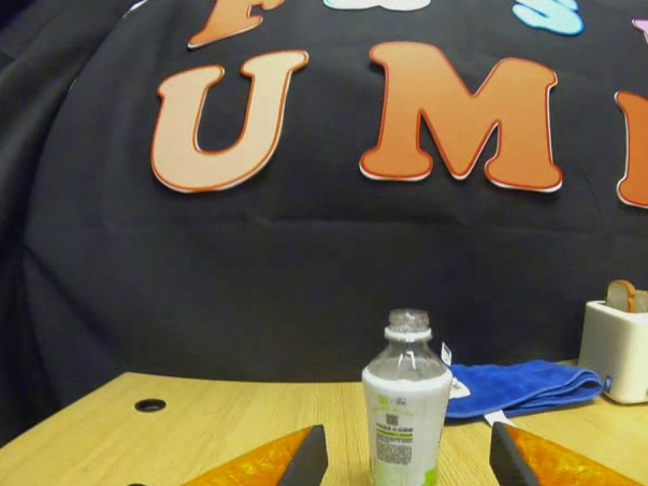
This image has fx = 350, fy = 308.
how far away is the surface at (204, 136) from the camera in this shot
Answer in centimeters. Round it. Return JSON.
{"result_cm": 55}
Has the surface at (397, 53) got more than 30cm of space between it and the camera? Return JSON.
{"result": true}
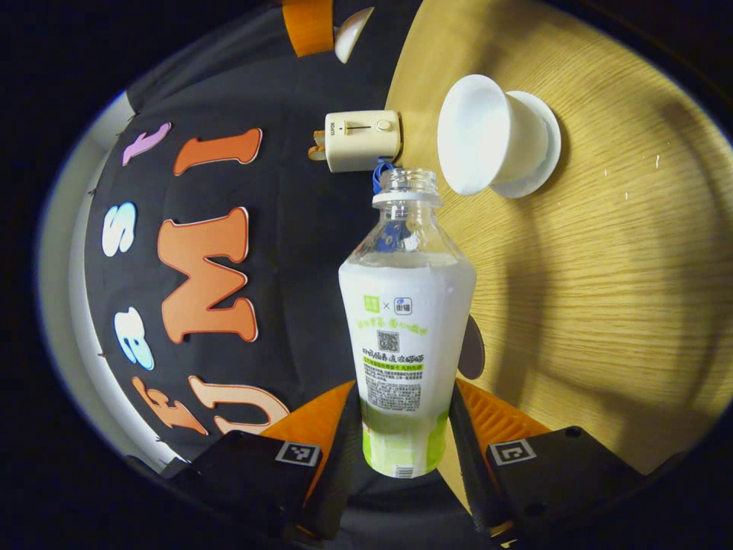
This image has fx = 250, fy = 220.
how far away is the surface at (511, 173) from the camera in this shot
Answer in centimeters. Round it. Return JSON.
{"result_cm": 9}
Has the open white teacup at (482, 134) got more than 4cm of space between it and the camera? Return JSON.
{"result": true}
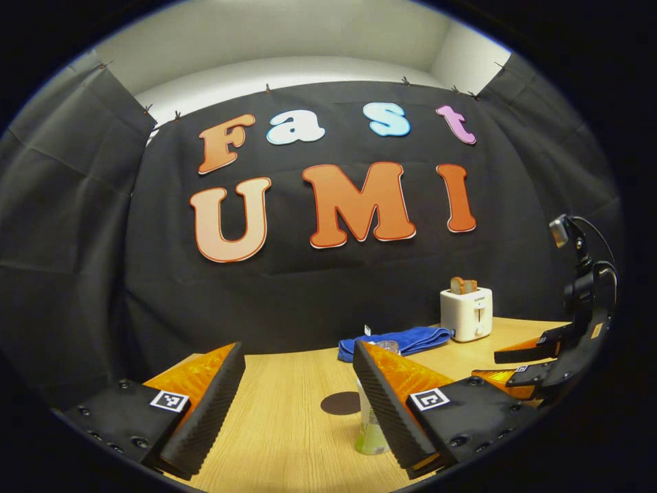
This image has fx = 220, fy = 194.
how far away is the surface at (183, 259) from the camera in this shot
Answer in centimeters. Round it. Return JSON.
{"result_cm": 62}
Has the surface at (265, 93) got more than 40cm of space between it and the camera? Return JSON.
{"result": true}
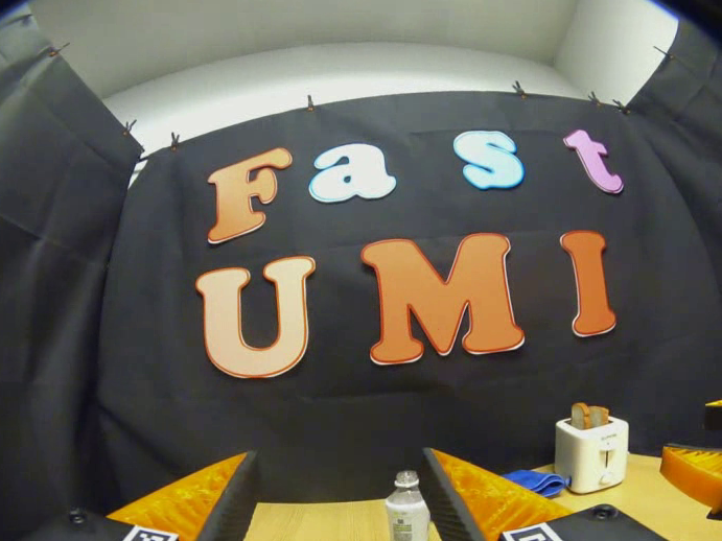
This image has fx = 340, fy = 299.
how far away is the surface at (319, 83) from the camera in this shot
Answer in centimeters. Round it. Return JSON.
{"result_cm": 126}
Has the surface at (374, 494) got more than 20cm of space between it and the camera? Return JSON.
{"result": true}
